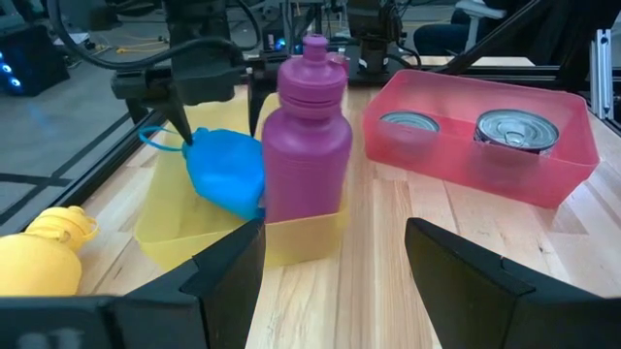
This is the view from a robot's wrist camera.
Prompt: Along the viewing direction, how far away is the spot at pixel <393, 323>? Measure in cm.
Response: roughly 26.1 cm

Prompt: Along the viewing direction, how far away is the spot at pixel <247, 180>? Measure in cm.
Response: roughly 31.6 cm

Prompt: Along the viewing direction, how far away is the spot at pixel <392, 207>? Measure in cm.
Response: roughly 36.7 cm

Prompt: Along the viewing direction, how far away is the spot at pixel <545, 51>? Measure in cm.
Response: roughly 65.9 cm

Prompt: Along the viewing direction, how far away is the spot at pixel <576, 230>? Measure in cm.
Response: roughly 33.0 cm

Prompt: Along the viewing direction, how far away is the spot at pixel <570, 125>? Measure in cm.
Response: roughly 40.8 cm

Prompt: Distance between the spot at pixel <247, 180> and the spot at pixel <576, 230> please
Measure in cm.
Response: roughly 35.0 cm

